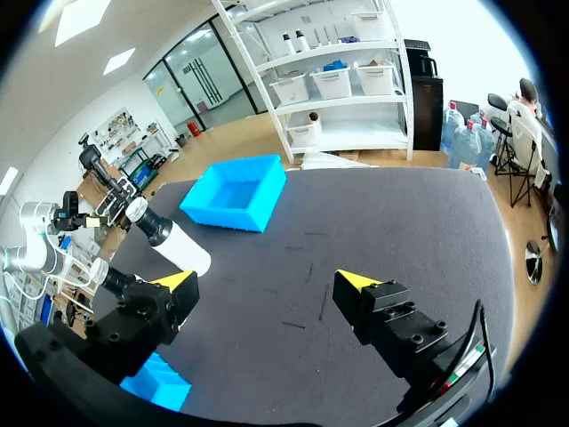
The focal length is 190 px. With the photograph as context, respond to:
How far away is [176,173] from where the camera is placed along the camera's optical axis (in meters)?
3.028

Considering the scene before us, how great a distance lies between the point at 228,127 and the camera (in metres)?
3.601

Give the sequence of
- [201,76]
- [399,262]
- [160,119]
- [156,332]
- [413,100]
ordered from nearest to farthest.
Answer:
[156,332], [399,262], [413,100], [201,76], [160,119]

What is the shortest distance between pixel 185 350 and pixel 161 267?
0.806ft

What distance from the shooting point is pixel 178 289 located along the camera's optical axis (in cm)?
8.5

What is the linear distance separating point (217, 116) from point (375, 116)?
136.95 inches

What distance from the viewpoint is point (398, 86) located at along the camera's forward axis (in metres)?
0.971

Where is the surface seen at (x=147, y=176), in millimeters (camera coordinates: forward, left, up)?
(3430, 2802, 702)

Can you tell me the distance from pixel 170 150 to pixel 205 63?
7.154 ft

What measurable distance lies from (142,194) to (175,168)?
37.12 inches

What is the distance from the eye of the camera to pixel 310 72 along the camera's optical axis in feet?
4.184

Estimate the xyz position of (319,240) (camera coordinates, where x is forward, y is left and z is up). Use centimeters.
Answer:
(31.9, -7.9, -5.6)

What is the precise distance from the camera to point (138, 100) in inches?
127.07

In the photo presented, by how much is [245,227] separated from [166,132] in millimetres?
5206

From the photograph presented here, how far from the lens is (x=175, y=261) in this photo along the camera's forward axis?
12.14 inches

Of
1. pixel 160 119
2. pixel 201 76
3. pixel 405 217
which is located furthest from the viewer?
pixel 160 119

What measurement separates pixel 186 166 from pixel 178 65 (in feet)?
8.163

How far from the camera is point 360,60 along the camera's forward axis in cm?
109.8

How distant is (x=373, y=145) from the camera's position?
1308mm

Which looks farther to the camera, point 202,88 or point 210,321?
point 202,88

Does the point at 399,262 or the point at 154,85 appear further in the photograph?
the point at 154,85

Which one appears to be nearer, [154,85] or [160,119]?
[154,85]

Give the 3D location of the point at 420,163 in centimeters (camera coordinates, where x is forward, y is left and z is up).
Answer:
(114.9, -118.8, 36.6)
